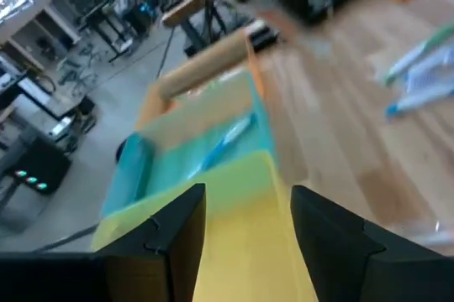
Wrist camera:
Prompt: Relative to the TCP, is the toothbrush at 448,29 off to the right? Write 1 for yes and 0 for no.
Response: 1

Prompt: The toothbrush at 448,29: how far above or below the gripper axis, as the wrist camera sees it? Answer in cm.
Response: up by 8.7 centimetres

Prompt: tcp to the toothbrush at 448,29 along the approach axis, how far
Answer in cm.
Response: 29.0 centimetres

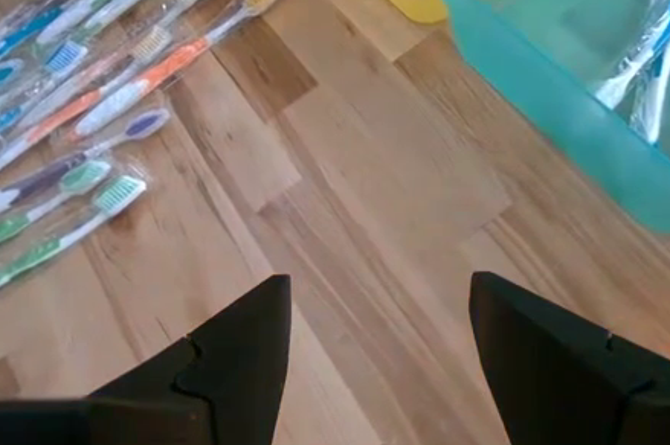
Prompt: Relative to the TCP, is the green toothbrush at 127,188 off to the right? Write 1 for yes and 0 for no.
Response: 0

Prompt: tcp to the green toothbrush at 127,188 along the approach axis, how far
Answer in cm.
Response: 19.4 centimetres

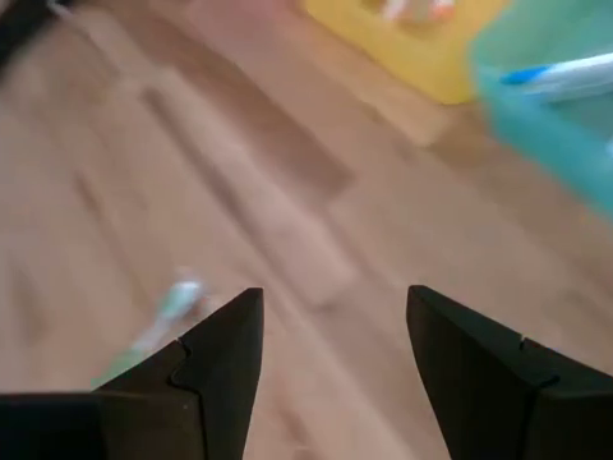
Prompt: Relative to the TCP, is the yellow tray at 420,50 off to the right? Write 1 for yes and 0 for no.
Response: 1

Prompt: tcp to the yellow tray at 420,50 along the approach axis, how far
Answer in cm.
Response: 21.1 centimetres

